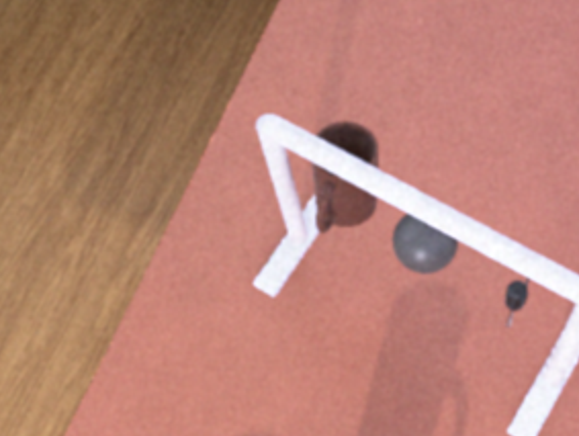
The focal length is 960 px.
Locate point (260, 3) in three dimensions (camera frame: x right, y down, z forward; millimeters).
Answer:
(-63, -488, 2205)

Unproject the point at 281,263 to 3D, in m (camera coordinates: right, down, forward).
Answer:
(-0.010, 0.055, 1.180)

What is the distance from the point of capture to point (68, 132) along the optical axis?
6.957 feet

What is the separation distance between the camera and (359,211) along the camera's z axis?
1.014m

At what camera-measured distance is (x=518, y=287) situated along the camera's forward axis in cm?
90.4

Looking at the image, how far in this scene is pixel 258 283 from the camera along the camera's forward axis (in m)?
1.173

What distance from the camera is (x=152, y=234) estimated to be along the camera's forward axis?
199.5 centimetres

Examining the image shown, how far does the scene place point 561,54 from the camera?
1.270 metres

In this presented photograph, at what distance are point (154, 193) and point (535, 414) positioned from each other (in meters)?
1.151

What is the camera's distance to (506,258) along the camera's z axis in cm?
84.9

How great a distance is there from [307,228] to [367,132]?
0.244 meters

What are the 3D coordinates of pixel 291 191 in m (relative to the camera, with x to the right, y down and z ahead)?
(0.003, -0.029, 1.059)

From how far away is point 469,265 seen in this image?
3.812 feet

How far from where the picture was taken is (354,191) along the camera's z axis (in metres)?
0.977
